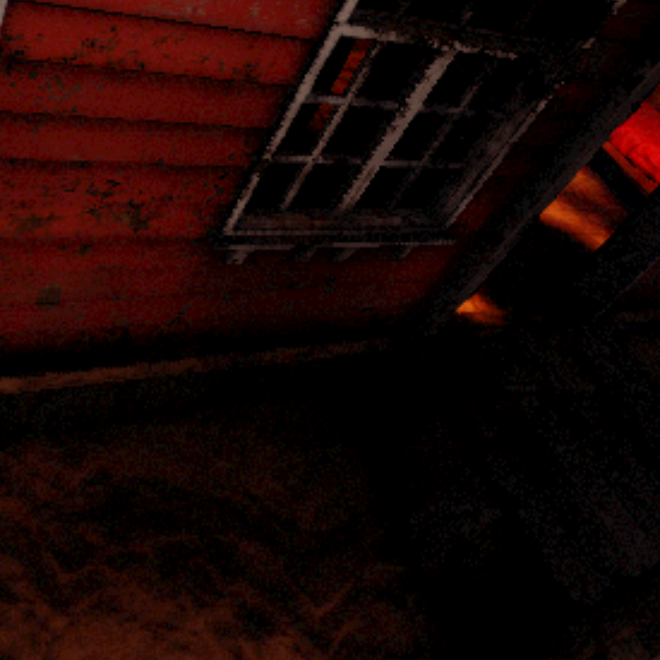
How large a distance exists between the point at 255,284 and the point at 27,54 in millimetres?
1924

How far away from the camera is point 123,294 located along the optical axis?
3471 millimetres

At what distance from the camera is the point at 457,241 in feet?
14.8

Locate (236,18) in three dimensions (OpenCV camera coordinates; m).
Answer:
(-0.31, -1.06, 2.46)

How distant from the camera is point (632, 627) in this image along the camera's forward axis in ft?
12.9

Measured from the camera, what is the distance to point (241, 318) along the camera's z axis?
4111 millimetres

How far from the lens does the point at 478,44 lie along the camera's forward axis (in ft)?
10.2

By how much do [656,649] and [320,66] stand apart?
3.32m

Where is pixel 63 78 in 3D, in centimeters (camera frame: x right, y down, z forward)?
(-88, -83, 234)

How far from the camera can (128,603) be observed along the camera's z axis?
13.7 feet

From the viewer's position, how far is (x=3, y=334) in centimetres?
331

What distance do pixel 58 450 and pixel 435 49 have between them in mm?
2993

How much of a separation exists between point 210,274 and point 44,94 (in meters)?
1.47

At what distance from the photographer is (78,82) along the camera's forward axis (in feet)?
7.80

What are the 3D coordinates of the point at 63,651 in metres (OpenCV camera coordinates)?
(-1.28, 1.48, 3.87)

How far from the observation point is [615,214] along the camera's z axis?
7605 millimetres
